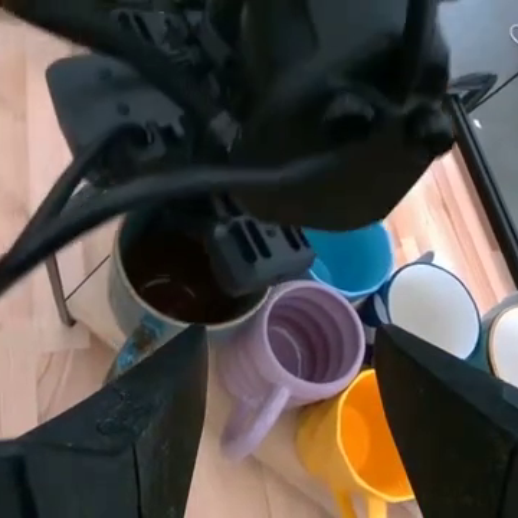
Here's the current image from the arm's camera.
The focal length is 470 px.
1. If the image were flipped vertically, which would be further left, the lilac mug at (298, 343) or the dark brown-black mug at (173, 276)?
the dark brown-black mug
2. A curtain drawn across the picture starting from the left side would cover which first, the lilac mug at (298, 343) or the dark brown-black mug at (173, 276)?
the dark brown-black mug
